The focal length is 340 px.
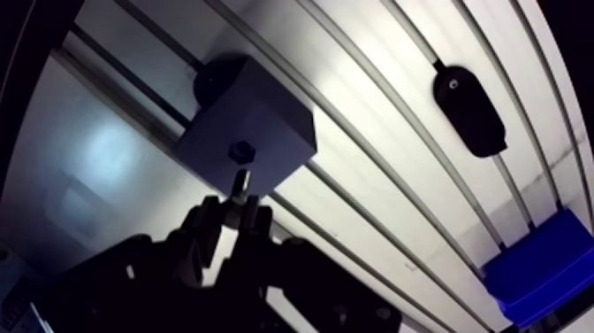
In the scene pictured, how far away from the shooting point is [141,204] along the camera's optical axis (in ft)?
1.09

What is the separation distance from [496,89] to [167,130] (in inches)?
12.36

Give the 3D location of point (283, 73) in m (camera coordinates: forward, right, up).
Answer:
(0.273, -0.008, 0.084)

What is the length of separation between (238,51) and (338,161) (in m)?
0.14

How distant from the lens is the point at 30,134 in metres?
0.28

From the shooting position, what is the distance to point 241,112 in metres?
0.22

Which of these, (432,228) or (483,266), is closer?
(432,228)

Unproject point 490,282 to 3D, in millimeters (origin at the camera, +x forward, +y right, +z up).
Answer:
(382, 263, -142)

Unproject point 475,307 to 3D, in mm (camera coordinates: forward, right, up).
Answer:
(462, 294, -213)

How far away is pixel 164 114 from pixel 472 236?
37.3 cm

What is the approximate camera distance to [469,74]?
258mm

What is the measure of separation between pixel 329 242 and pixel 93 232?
28.6 centimetres

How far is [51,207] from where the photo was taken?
0.34 metres

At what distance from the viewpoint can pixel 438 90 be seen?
0.27 m

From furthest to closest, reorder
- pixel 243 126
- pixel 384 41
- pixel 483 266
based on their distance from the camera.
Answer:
pixel 483 266
pixel 384 41
pixel 243 126

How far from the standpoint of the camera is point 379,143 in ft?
1.01

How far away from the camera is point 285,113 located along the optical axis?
234 mm

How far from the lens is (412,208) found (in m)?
0.35

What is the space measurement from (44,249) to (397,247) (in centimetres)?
47.8

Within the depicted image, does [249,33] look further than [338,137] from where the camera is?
No

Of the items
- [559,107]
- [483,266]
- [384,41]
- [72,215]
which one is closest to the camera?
[384,41]

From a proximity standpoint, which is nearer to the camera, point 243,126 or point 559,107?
point 243,126

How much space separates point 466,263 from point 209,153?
1.196ft
